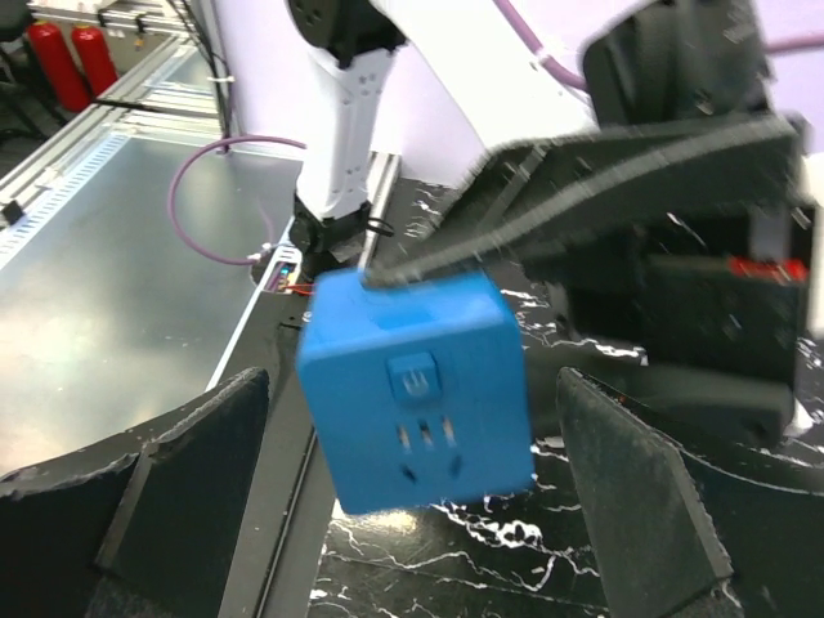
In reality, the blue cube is 58 millimeters wide.
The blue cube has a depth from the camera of 129 millimeters.
